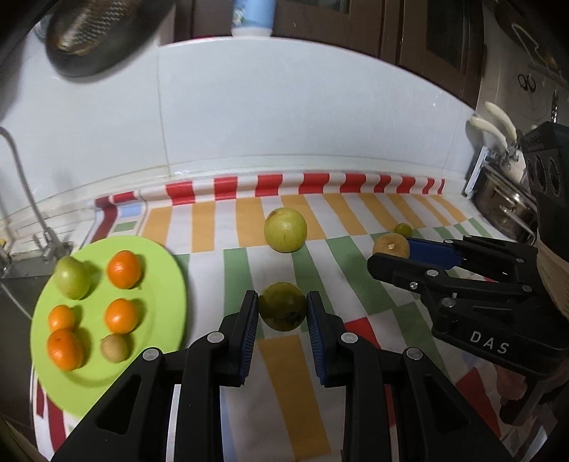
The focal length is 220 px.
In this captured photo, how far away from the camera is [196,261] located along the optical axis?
23.4cm

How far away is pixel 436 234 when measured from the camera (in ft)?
1.01

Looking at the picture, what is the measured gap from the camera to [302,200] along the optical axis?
0.34m

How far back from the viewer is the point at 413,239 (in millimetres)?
145

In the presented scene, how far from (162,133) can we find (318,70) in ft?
0.79

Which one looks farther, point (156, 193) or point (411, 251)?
point (156, 193)

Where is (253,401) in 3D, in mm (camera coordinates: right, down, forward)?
(-22, 122, 133)

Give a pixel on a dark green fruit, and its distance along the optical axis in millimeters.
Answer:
(282, 306), 113 millimeters

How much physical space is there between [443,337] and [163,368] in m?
0.11

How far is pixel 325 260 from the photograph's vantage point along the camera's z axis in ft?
0.82

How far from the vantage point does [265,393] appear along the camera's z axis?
0.14 meters

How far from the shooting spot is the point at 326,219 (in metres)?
0.31

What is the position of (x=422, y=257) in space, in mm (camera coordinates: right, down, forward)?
(105, 12, 139)

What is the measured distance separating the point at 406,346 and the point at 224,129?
1.143ft

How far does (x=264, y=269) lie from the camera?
234 mm

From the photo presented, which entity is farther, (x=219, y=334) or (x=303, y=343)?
(x=303, y=343)

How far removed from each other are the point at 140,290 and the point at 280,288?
16.6 centimetres

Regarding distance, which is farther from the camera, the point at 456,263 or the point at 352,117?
the point at 352,117

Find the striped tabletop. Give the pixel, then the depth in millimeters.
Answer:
(217, 270), 227 millimeters
